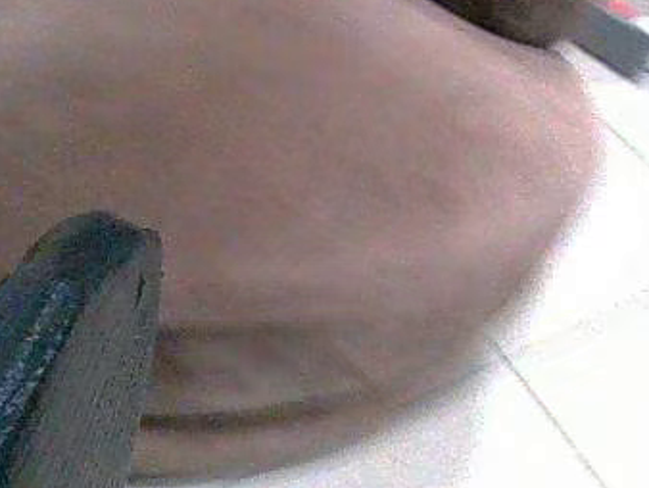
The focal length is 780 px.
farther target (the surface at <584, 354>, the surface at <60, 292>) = surface at <584, 354>
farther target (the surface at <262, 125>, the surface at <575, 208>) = surface at <575, 208>
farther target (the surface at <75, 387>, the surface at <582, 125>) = surface at <582, 125>
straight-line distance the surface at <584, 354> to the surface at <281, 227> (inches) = 24.6
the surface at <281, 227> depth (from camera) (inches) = 21.6
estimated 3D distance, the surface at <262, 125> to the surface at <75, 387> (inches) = 21.0
